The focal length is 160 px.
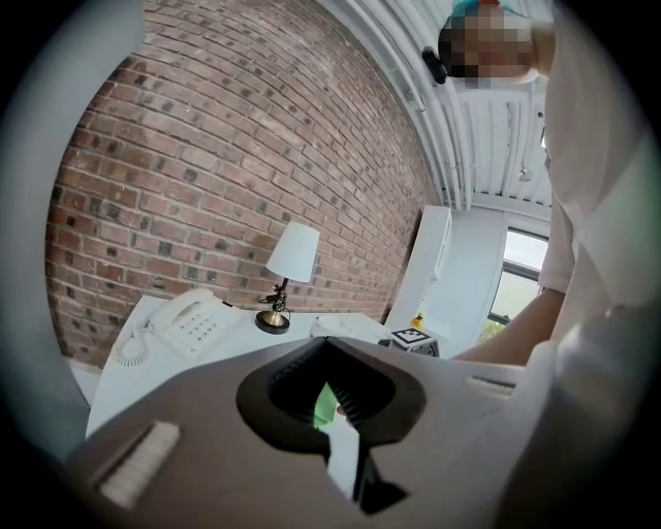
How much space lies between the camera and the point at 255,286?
1.933 feet

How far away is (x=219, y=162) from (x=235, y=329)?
21.06 inches

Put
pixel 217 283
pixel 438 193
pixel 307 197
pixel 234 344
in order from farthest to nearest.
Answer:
pixel 438 193 > pixel 307 197 > pixel 217 283 > pixel 234 344

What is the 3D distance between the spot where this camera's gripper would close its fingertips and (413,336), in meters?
0.186

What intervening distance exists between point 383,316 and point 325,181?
149.1 centimetres

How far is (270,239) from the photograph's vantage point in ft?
1.908

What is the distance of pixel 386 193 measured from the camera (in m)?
1.034

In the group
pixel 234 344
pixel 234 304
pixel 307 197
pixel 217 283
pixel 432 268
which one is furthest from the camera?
pixel 432 268

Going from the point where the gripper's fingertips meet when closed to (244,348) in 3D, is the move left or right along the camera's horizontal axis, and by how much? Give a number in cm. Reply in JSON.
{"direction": "left", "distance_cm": 23.7}

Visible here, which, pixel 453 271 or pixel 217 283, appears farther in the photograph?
pixel 453 271

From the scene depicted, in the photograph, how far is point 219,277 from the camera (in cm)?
48.7

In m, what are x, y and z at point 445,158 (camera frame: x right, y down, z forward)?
(1.466, -1.297, 1.459)

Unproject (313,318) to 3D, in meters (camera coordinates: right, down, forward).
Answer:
(-0.074, 0.283, 0.750)

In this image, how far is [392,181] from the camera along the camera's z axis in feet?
3.473

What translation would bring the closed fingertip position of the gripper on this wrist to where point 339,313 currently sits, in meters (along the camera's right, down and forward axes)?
(0.063, 0.279, 0.865)

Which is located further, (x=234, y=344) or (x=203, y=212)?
(x=203, y=212)

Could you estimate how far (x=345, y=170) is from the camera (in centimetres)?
73.6

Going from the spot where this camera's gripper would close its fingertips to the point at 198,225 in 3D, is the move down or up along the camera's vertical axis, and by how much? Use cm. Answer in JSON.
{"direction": "up", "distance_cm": 16.9}

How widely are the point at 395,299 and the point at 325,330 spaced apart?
1.654 m

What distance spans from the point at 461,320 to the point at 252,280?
294.3 centimetres

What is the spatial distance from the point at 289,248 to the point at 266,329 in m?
0.284

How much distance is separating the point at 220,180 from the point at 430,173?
223.5 cm

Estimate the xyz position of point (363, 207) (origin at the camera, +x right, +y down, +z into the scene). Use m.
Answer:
(0.209, -0.332, 0.895)

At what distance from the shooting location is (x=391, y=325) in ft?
4.834

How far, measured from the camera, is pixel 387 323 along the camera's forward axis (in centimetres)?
150.5

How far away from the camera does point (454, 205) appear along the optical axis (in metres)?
2.172

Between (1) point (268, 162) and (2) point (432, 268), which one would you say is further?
(2) point (432, 268)
